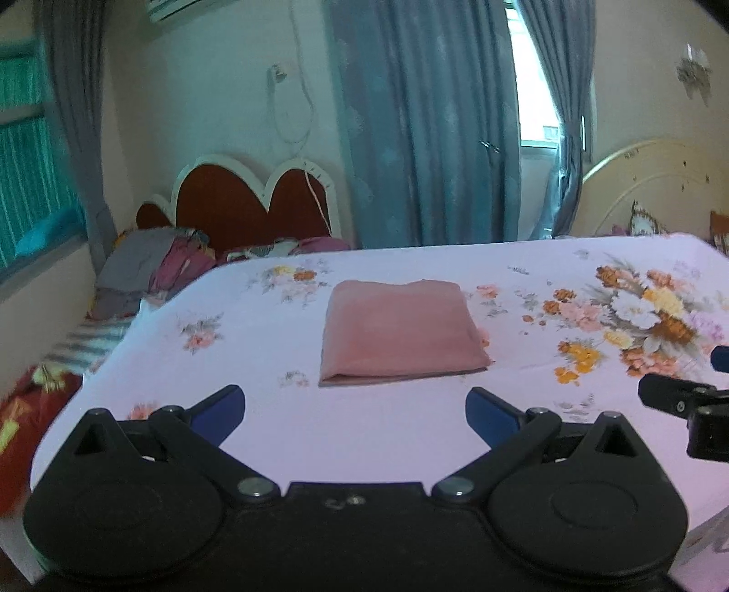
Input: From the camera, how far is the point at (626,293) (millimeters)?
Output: Roughly 582 mm.
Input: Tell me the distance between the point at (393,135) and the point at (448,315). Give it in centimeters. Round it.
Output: Estimated: 123 cm.
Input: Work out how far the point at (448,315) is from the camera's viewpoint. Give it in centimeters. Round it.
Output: About 56 cm from the camera.
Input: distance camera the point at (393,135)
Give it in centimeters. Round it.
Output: The camera is 145 cm from the point at (393,135).
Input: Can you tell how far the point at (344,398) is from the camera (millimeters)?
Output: Looks like 458 mm.
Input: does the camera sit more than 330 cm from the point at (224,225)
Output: No.
